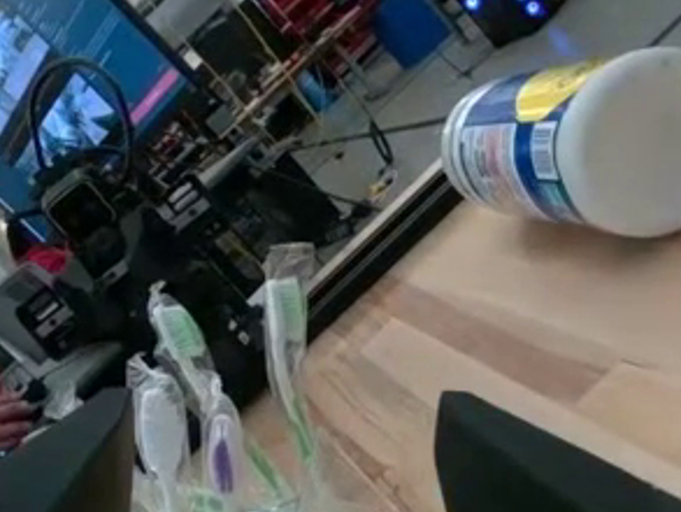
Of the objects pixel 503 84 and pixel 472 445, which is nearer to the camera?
pixel 472 445

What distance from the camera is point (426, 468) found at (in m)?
0.46

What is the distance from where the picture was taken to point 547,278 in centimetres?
55.3

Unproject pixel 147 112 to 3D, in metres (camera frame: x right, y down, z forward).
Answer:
(-0.309, -0.229, 1.191)

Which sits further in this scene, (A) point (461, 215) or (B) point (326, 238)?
(B) point (326, 238)

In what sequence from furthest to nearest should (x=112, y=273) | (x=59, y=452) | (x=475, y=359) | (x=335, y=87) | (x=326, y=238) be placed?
(x=335, y=87), (x=326, y=238), (x=112, y=273), (x=475, y=359), (x=59, y=452)

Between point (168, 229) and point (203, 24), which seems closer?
point (168, 229)

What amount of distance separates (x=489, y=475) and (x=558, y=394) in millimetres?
365

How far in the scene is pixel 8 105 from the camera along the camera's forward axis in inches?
52.29

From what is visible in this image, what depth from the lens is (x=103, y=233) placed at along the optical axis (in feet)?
1.93

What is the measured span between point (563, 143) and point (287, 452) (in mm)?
310

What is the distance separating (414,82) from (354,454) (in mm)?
5777

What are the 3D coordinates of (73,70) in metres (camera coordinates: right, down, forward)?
(-0.434, -0.302, 1.194)

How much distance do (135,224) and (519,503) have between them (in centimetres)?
50.3

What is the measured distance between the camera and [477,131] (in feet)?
1.90

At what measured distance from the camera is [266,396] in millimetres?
735

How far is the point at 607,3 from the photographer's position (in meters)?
4.39

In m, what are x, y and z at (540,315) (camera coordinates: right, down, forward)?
(0.127, 0.039, 0.519)

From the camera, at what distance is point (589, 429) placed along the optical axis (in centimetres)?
39.9

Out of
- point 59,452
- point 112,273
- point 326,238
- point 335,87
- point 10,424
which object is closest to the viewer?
point 59,452

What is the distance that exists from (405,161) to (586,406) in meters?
4.29

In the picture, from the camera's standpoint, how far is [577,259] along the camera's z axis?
1.794 feet

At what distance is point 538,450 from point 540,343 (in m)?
0.42
